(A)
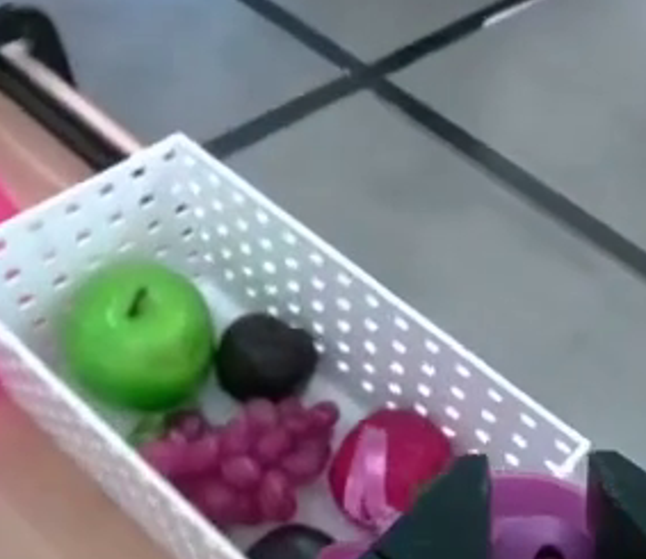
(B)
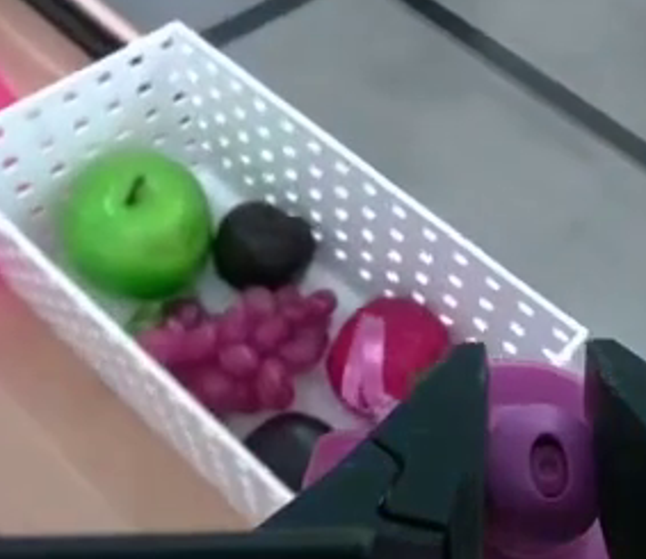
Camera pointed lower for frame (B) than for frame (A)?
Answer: yes
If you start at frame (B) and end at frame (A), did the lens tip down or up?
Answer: up
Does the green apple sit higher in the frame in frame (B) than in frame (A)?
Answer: yes
